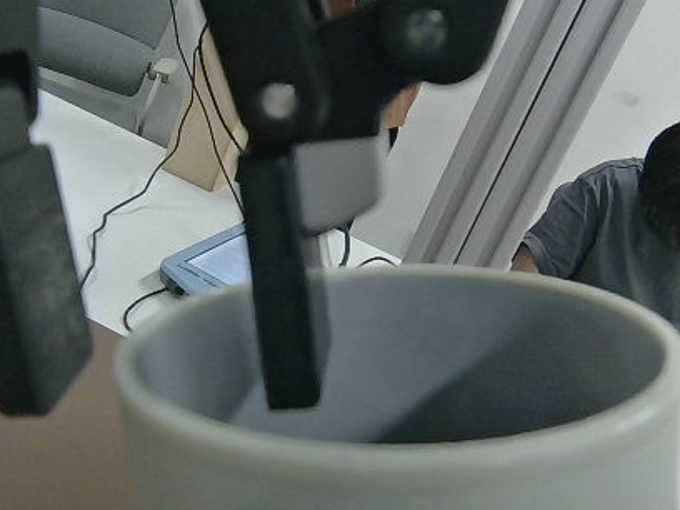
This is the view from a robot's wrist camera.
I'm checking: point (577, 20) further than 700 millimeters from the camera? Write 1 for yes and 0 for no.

0

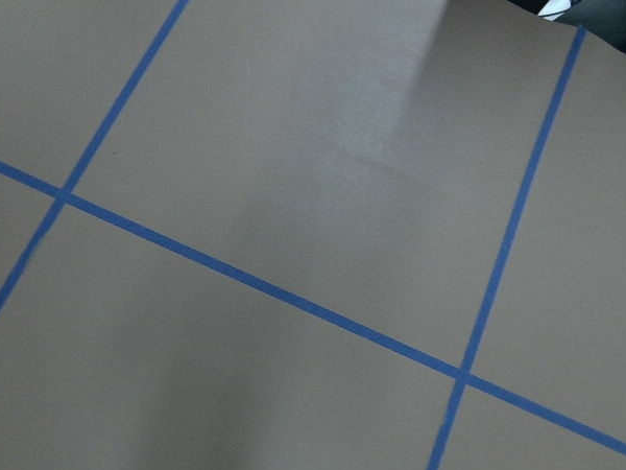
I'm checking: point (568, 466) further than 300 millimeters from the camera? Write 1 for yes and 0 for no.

1

